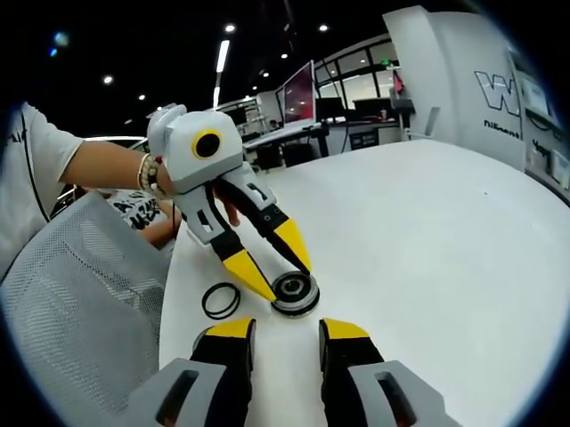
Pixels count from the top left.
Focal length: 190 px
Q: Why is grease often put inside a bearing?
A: It reduces friction and wear between the moving parts.
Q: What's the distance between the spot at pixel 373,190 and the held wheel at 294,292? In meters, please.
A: approximately 0.248 m
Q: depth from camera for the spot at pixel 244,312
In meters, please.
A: approximately 0.160 m
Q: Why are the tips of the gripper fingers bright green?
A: They're yellow, not green.
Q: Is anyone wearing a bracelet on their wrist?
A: Yes, the person at the left is wearing a beaded bracelet.
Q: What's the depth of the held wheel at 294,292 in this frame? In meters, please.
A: approximately 0.148 m
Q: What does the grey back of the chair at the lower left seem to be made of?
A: Mesh fabric
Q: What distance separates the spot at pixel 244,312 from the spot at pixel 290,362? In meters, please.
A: approximately 0.067 m
